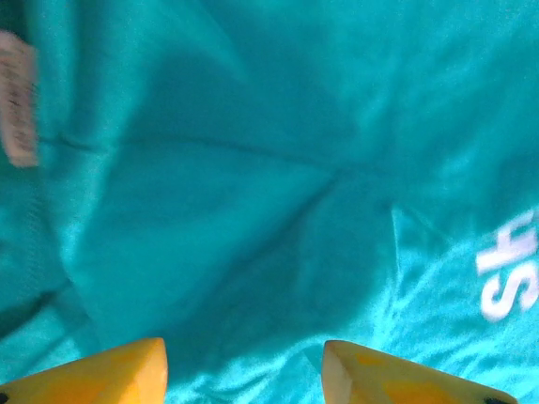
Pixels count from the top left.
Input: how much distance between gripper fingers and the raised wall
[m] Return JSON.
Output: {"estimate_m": null}
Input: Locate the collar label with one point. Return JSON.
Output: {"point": [15, 94]}
